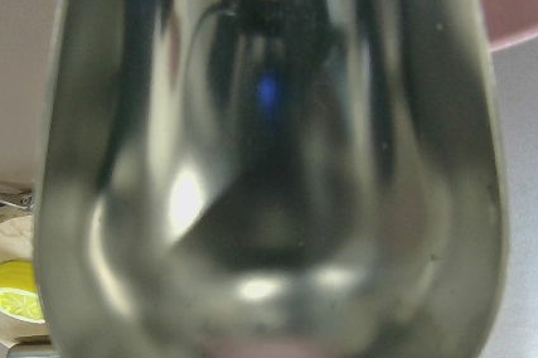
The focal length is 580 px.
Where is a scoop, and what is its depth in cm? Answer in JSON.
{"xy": [270, 232], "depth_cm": 11.7}
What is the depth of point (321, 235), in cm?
11.7
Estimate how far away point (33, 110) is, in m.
0.329
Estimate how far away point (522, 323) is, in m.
0.447
